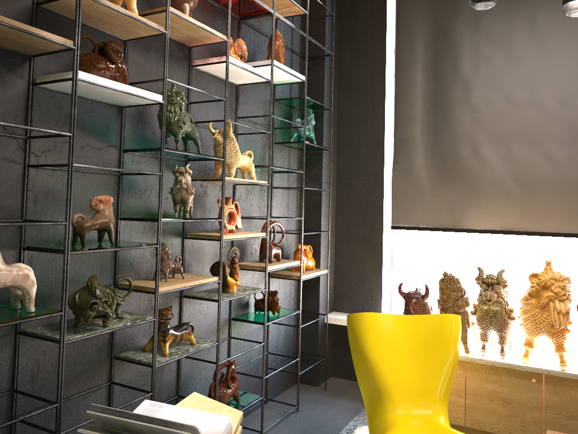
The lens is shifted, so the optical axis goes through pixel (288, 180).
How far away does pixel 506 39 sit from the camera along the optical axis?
151 inches

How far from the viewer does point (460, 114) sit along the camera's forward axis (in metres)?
3.94

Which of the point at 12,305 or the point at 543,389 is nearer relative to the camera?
the point at 12,305

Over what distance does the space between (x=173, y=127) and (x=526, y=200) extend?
2651 millimetres

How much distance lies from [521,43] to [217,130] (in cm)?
245

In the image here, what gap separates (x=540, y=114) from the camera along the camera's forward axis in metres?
3.70

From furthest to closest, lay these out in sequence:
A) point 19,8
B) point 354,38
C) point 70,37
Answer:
point 354,38 → point 70,37 → point 19,8

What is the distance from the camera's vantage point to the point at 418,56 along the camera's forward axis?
4.15m

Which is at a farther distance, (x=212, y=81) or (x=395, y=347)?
(x=212, y=81)

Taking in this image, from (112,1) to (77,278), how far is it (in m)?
1.28

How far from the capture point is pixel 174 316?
2827 millimetres

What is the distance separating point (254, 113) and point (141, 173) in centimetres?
135

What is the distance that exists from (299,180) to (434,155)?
112 cm

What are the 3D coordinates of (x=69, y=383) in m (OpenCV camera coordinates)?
(-0.97, 0.90, 2.21)

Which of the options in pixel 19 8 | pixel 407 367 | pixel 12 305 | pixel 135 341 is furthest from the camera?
pixel 407 367

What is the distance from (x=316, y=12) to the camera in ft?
14.1

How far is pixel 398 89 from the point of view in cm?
422

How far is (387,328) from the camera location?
9.13 feet

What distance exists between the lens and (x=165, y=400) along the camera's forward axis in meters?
2.76

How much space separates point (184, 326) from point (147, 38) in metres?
1.53

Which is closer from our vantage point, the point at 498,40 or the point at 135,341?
the point at 135,341

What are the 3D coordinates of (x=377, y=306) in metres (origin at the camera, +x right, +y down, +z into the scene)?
(0.74, 1.05, 4.19)

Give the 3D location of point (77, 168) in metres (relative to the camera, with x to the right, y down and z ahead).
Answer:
(-0.96, -0.06, 2.25)
